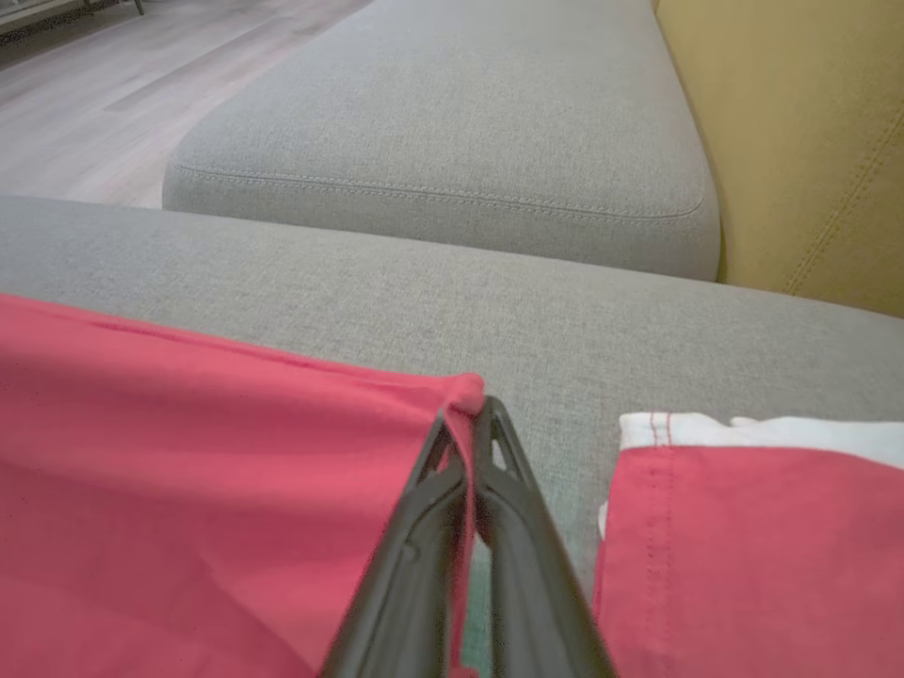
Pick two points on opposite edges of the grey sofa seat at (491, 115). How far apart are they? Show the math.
Real size ~ 48.0 cm
Edge pixels: (251, 84), (699, 143)
Apparent size = sqrt((699 - 251)**2 + (143 - 84)**2) = 452 px
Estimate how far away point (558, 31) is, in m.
0.63
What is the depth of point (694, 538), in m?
0.13
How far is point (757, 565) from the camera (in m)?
0.12
